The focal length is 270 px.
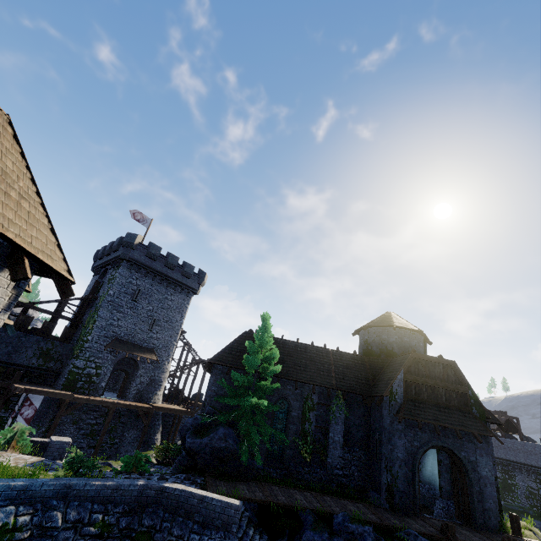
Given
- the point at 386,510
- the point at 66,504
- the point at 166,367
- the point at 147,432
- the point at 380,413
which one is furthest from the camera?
the point at 166,367

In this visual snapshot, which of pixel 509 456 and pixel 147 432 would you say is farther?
pixel 509 456

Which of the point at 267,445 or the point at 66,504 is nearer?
the point at 66,504

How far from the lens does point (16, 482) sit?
7859mm

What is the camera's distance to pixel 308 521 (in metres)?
11.9

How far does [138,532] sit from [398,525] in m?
11.8

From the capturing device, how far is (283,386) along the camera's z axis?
20016 mm

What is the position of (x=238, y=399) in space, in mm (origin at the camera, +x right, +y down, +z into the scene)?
(-1877, 7632, 16016)

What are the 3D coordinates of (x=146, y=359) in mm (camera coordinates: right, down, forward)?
(-13942, 10040, 30453)

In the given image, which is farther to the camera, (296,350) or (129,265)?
(129,265)

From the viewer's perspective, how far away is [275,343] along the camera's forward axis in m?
22.4

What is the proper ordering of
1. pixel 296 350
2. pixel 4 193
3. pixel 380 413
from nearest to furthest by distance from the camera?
pixel 4 193 < pixel 380 413 < pixel 296 350

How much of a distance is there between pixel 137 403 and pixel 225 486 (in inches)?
764

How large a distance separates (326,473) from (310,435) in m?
2.34

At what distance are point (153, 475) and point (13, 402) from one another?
2061 centimetres

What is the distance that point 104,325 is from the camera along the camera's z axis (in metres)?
28.3

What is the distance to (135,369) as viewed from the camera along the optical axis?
30.7 m

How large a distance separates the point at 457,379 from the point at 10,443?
26.0 meters

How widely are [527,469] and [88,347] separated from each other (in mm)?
55138

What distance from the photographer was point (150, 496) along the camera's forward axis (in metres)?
9.74

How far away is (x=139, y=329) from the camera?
3091 centimetres

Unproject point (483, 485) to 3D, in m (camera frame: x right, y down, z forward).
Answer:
(12.52, 12.62, 15.87)

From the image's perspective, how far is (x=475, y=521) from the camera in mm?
14969
